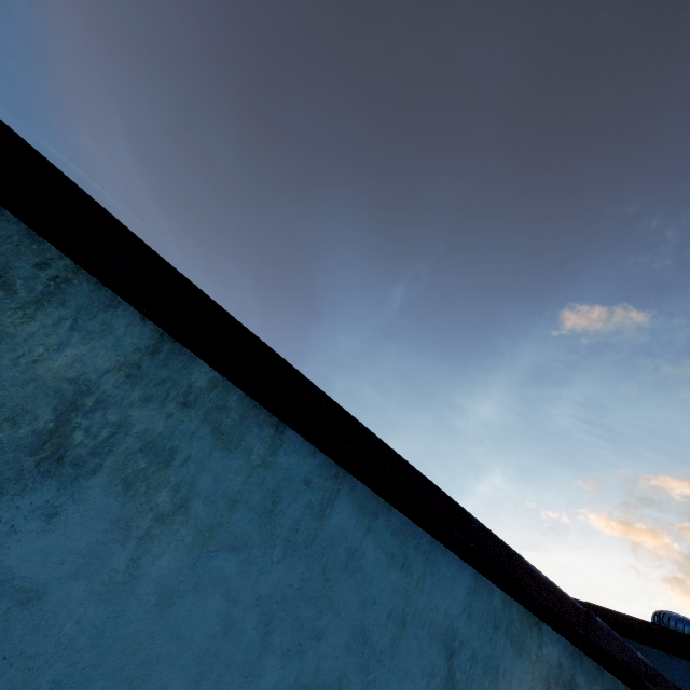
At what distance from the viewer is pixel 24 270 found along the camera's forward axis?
1.49m

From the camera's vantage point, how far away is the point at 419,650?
200 centimetres

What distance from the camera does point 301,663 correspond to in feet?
5.44

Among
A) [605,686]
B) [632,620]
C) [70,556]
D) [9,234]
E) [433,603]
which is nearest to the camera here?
[70,556]

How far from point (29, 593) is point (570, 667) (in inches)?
138

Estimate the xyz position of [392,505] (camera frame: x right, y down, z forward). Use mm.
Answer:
(295, 983, 2119)

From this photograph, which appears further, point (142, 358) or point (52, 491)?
point (142, 358)

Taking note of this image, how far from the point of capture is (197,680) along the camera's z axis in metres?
1.44

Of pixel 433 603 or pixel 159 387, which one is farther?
pixel 433 603

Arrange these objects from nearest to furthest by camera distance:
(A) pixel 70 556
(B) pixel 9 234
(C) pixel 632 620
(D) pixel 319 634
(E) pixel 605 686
1. (A) pixel 70 556
2. (B) pixel 9 234
3. (D) pixel 319 634
4. (E) pixel 605 686
5. (C) pixel 632 620

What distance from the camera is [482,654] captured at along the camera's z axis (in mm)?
2217

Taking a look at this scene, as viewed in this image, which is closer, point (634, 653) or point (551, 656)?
point (551, 656)

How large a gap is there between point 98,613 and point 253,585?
0.61m

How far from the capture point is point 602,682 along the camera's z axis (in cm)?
275

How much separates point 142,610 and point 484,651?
2117 mm

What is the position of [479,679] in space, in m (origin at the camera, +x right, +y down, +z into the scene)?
(0.84, 2.09, 2.16)

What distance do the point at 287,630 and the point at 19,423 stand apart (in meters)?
1.49

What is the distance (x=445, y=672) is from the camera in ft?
6.72

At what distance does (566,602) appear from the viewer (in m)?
2.65

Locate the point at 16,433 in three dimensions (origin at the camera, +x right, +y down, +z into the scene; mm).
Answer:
(-1278, 346, 1343)

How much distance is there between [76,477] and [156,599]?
2.00ft

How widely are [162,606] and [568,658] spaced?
3.02 m

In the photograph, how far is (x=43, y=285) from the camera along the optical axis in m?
1.51
